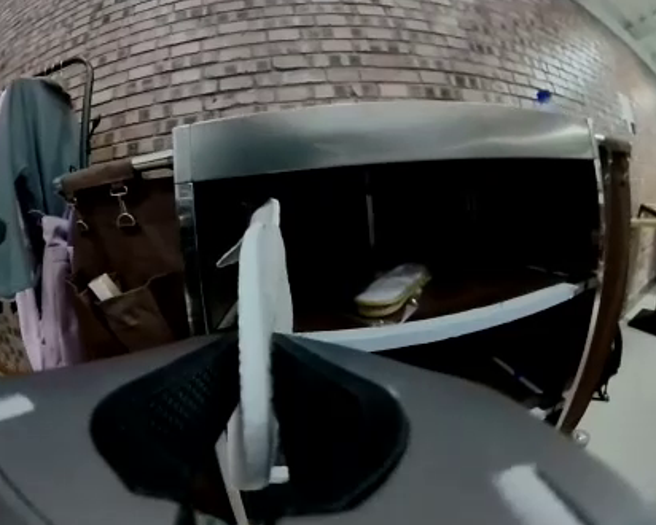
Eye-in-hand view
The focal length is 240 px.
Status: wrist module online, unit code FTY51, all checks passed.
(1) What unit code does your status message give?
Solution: The unit code is FTY51.
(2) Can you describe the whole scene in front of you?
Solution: I see a metal-framed cart or shelf unit with a dark interior standing in front of a brick wall, with a small yellowish and pale item resting on its shelf. On the left there is a brown fabric holder with pockets and metal clips, next to some hanging grey-blue and lilac clothes. A grey surface with a black section and an upright white piece fills the foreground.
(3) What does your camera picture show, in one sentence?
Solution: It shows a metal-framed shelf unit with a small item inside, in front of a brick wall, with a brown pocketed holder and hanging clothes to the left.
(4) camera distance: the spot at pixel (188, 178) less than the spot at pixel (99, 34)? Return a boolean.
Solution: True
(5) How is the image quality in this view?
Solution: Somewhat blurry, with a very dark shelf interior.
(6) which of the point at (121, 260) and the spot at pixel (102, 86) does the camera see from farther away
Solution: The spot at pixel (102, 86).
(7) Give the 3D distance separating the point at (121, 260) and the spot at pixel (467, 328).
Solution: 540 mm.
